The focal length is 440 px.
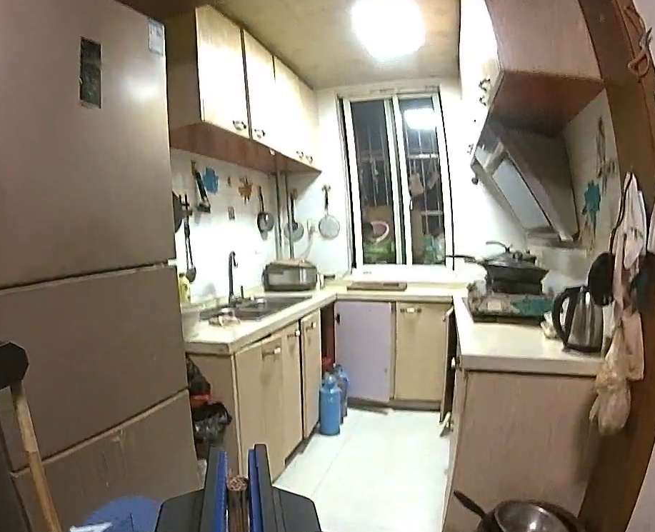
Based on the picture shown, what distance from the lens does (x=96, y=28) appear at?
2.701 feet

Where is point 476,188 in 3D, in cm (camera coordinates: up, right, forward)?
(58.2, 109.0, 305.9)

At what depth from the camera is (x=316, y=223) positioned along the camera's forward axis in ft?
10.979

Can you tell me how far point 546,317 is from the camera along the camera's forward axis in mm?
1579

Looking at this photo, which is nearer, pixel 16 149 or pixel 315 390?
pixel 16 149

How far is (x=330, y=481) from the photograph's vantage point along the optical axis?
1.944m

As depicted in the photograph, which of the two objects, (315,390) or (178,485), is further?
(315,390)

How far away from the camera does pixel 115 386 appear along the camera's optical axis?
34.09 inches

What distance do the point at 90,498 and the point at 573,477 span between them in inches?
57.71

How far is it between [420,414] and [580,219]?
5.510 feet

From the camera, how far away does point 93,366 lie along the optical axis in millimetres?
810

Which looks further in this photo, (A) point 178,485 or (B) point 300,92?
(B) point 300,92

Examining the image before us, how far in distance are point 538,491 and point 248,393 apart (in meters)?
1.159

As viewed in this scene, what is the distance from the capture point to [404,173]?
3310 mm

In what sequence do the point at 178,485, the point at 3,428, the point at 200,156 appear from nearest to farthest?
1. the point at 3,428
2. the point at 178,485
3. the point at 200,156

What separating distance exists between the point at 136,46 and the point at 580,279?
69.92 inches

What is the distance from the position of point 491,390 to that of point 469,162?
215.3 centimetres

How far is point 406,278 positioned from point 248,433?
1972 mm

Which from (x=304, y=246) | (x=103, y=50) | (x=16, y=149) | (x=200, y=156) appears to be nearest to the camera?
(x=16, y=149)

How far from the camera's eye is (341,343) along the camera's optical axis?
2.898 m

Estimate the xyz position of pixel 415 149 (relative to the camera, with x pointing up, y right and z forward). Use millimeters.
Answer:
(898, 693, 3268)

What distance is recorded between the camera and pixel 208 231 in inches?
95.90

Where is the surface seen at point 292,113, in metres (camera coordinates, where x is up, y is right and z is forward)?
(0.983, -0.186, 2.709)
